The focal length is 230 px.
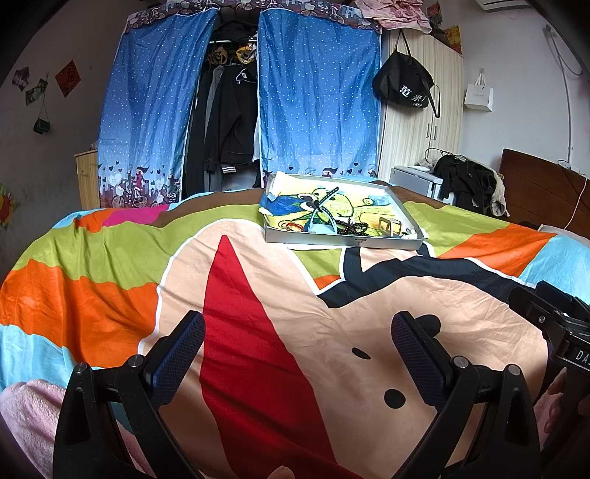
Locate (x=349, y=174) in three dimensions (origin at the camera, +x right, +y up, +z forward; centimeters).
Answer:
(27.6, 38.2, 111.1)

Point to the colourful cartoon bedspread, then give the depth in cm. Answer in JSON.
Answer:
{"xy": [258, 295], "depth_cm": 35.2}

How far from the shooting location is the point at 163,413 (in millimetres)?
145

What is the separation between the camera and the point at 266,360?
258mm

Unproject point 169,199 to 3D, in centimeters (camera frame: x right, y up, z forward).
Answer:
(-66.7, 25.4, 103.2)

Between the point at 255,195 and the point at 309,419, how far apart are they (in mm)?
508

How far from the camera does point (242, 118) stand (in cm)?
99.7

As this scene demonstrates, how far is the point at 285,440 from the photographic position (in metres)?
0.145

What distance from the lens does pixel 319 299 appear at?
1.186 ft

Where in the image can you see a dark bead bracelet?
(352, 228)

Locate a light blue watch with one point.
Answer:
(318, 221)

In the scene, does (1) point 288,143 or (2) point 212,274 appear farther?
(1) point 288,143

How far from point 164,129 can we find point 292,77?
0.696 meters

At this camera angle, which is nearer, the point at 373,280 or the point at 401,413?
the point at 401,413

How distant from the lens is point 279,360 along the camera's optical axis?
25.8 centimetres

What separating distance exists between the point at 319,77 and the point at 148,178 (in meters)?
1.044

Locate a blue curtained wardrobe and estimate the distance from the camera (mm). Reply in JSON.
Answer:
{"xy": [240, 111], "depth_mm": 960}

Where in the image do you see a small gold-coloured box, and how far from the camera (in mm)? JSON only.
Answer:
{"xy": [389, 225], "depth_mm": 465}

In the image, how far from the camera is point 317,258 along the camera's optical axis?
1.347ft

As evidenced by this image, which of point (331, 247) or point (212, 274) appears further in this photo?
point (331, 247)

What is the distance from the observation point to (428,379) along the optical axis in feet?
0.209

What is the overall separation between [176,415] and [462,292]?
19.26 inches
